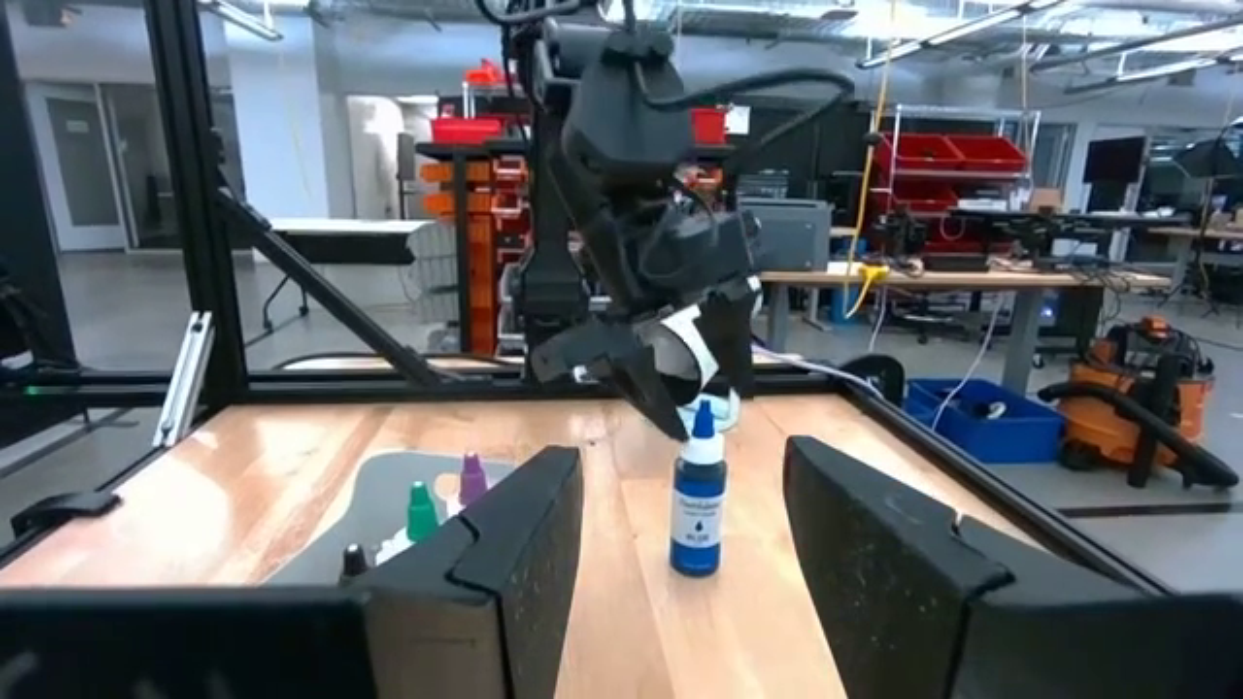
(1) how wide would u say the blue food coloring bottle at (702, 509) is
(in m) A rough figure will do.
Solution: 0.03 m
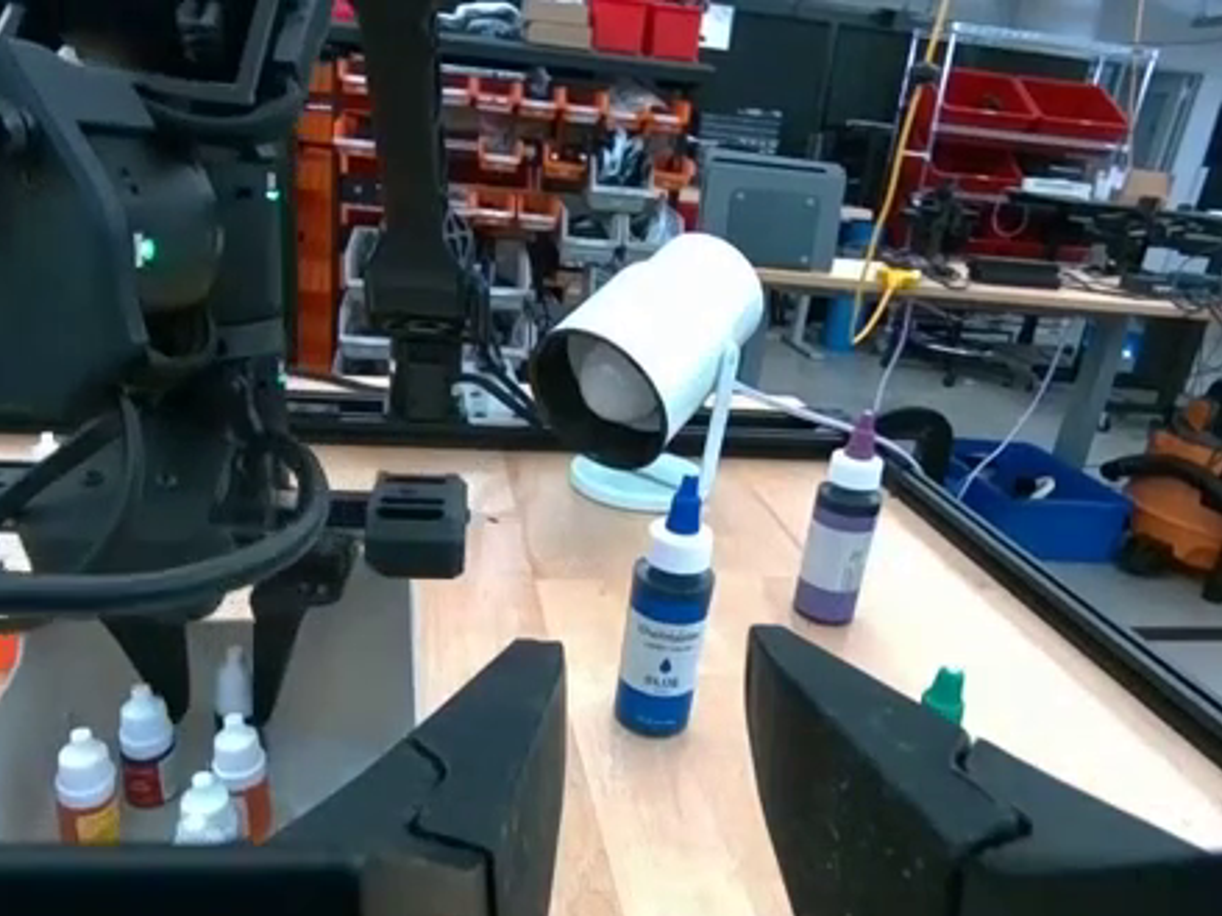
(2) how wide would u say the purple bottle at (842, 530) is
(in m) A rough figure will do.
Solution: 0.03 m
